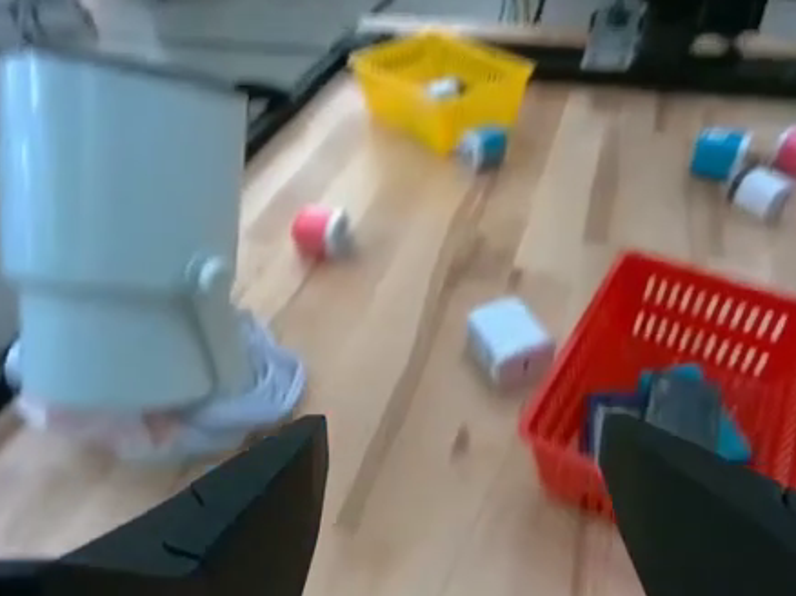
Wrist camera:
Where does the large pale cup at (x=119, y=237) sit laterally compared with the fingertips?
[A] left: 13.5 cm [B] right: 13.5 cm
[A]
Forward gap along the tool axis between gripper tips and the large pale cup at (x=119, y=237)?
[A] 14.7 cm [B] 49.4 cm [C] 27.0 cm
[A]
